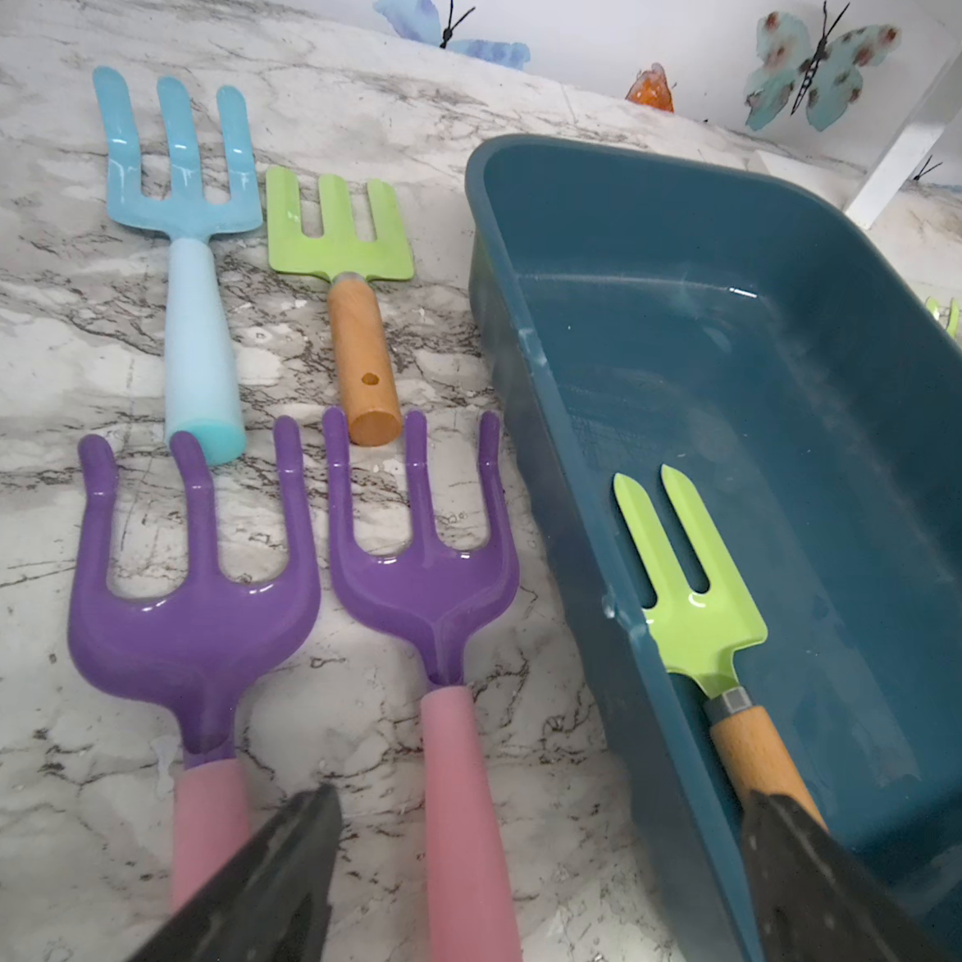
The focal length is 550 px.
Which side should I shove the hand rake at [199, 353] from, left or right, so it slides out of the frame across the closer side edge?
right

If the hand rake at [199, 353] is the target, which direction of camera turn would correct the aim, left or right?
left

